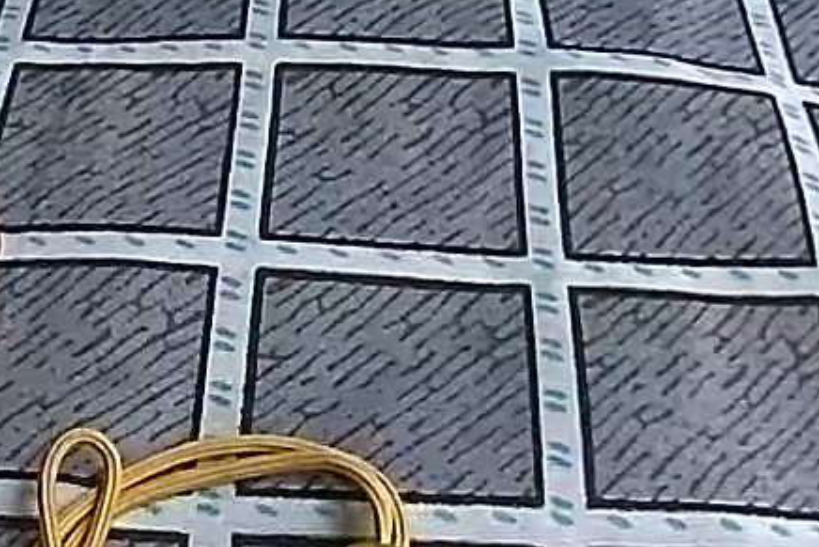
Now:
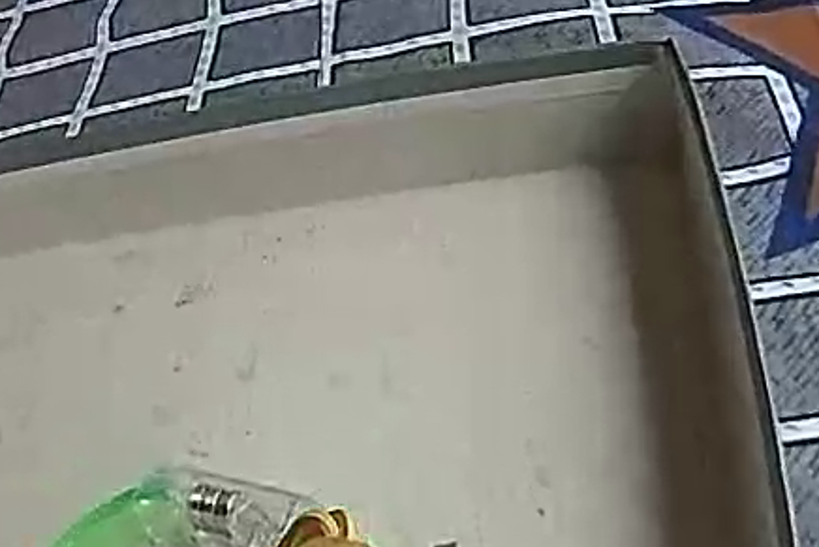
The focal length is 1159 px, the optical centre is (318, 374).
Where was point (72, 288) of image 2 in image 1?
out of view
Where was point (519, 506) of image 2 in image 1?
out of view
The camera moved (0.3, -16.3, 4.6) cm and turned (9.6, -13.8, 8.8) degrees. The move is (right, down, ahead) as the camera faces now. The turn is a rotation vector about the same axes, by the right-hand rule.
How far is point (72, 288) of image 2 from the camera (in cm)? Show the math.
Match in image 1: out of view, so can't triangulate
Estimated depth ~ 31.2 cm
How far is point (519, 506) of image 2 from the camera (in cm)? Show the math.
Match in image 1: out of view, so can't triangulate
Estimated depth ~ 22.9 cm
